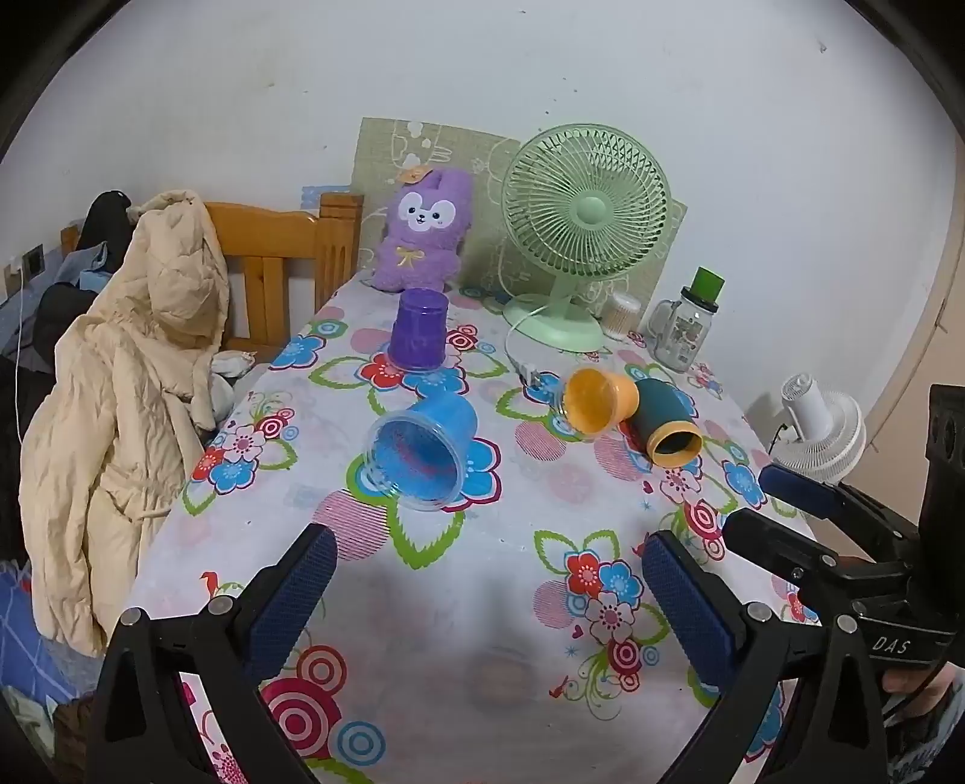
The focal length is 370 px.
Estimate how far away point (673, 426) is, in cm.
35.1
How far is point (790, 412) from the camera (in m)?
0.652
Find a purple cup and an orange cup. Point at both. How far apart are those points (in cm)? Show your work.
Purple cup: pixel (417, 347), depth ≈ 38.5 cm
Orange cup: pixel (597, 398), depth ≈ 38.1 cm
Gap in the image plane ≈ 20.0 cm
Depth gap = 38.5 − 38.1 = 0.4 cm
Straight-line distance = √(gap in the image plane² + depth gap²) = √(20.0² + 0.4²) = 20.0 cm
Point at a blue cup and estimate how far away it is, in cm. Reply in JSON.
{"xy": [417, 453], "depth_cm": 29.2}
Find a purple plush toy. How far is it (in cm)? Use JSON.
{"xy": [430, 213], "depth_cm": 49.6}
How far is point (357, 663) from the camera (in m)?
0.175
